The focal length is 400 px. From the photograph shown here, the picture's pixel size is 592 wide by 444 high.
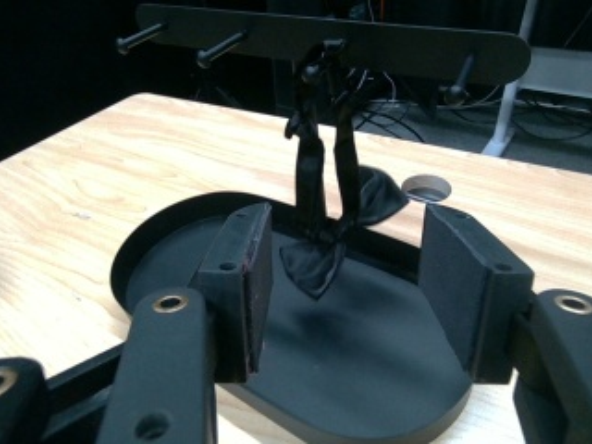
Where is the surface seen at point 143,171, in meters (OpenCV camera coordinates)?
(-0.188, -0.063, 0.505)

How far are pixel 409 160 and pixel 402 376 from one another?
0.26 m

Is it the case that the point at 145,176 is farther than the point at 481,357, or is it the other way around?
the point at 145,176

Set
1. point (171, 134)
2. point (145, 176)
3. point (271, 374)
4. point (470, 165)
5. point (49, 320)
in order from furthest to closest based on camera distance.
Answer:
1. point (171, 134)
2. point (145, 176)
3. point (470, 165)
4. point (49, 320)
5. point (271, 374)

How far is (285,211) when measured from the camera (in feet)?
1.20

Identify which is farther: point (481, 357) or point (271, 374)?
point (271, 374)

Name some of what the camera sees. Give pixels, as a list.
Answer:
- rack (330, 37)
- bow tie (330, 248)

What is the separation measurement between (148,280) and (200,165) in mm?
187

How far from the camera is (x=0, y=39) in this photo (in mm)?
1038

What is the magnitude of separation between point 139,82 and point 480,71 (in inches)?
56.94

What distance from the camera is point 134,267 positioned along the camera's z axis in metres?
0.37

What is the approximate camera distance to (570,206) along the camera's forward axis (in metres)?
0.36

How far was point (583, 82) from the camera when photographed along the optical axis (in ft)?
4.20

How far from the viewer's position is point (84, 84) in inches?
49.23

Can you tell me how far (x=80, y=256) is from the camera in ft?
1.30

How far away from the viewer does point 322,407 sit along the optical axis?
249mm

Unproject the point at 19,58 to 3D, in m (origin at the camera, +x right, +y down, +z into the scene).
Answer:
(-0.726, -0.431, 1.082)

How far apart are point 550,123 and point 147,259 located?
71.42 inches
